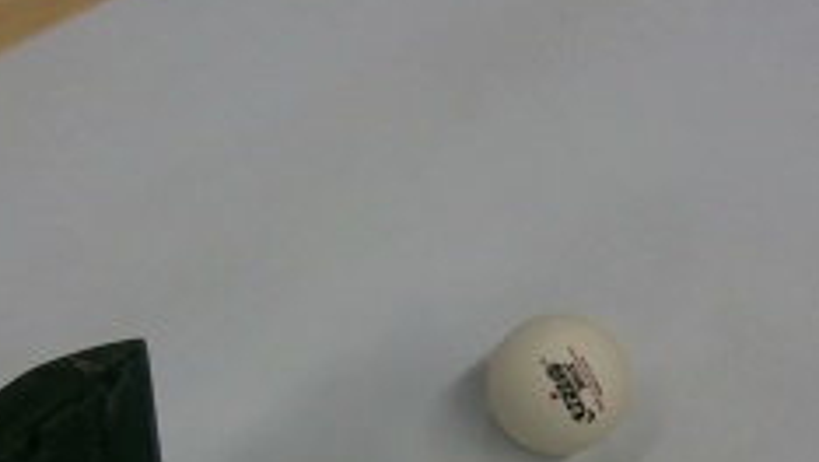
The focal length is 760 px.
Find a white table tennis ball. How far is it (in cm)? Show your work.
Location: (558, 365)
Edges: (488, 385), (628, 385)
Size in the image = 628 - 488 = 140 px
Actual size ~ 3.8 cm
Distance = focal length * actual size / size in the image = 760 * 3.8 / 140 = 20.6 cm
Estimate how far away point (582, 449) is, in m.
0.226
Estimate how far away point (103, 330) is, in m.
0.244
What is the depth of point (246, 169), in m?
0.280
